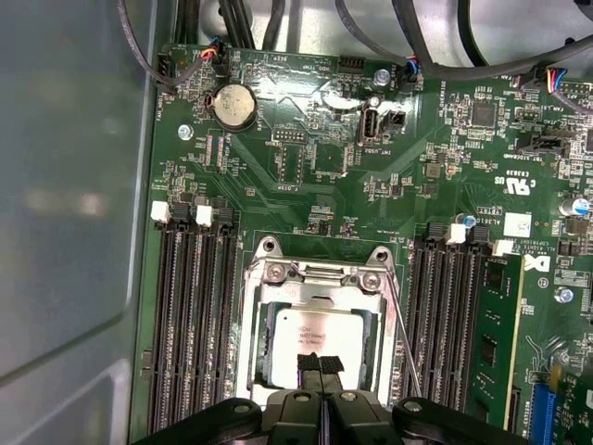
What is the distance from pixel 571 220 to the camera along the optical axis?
178mm

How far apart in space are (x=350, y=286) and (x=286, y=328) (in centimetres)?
3.7

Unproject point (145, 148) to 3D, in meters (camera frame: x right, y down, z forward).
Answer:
(-0.074, -0.038, 0.178)

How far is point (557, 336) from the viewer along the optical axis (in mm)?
182

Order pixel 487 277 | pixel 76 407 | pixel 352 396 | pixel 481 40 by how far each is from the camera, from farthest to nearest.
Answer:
pixel 481 40, pixel 487 277, pixel 76 407, pixel 352 396

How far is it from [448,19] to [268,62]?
0.099 m

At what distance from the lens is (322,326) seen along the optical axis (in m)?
0.175

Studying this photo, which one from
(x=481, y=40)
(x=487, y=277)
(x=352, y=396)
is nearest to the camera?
(x=352, y=396)

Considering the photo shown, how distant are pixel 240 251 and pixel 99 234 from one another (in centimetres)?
6.3

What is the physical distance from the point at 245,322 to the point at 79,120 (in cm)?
11.2

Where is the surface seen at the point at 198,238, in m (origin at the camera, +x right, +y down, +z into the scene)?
(-0.048, 0.005, 0.178)

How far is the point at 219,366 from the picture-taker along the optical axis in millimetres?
182

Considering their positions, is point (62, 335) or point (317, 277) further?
point (317, 277)

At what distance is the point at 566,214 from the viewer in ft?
0.591

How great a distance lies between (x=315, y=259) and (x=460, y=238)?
67 mm

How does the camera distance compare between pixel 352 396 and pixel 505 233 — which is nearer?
pixel 352 396

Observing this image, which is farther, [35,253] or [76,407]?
[76,407]

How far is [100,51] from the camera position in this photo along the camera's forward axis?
5.36 inches

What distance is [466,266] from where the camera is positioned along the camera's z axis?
0.581 ft

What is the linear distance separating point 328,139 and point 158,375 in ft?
0.472

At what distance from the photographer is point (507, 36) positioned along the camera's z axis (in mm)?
193

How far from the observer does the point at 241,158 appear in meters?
0.182

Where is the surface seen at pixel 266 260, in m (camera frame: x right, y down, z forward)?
(-0.015, 0.016, 0.177)
